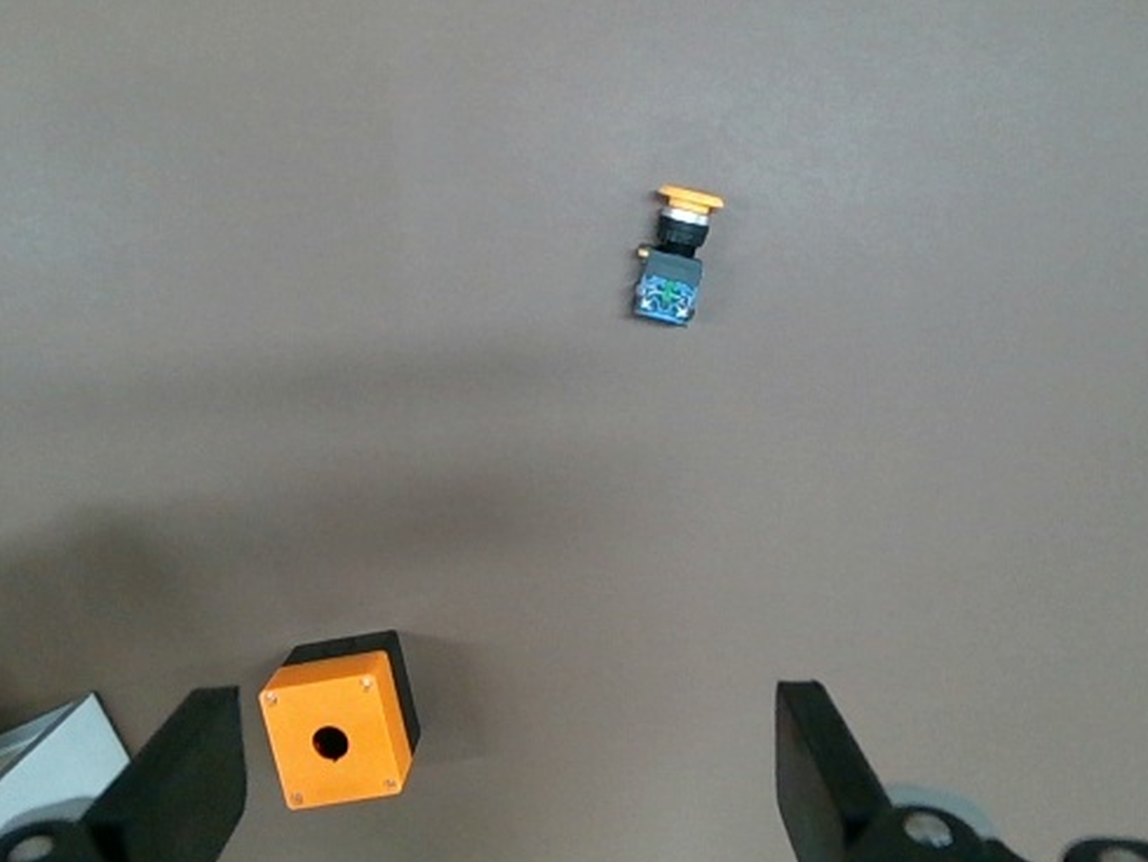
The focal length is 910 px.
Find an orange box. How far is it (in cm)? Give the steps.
Pixel: (336, 705)
Edges: (322, 643), (359, 798)
Apparent size = sqrt((359 - 322)^2 + (798 - 643)^2) = 159 px
Real size ≈ 9.7 cm
Depth = focal length * real size / apparent size = 910 * 9.7 / 159 = 55.5 cm
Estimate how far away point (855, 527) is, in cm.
57.1
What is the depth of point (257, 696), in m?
0.605
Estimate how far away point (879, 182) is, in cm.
53.8
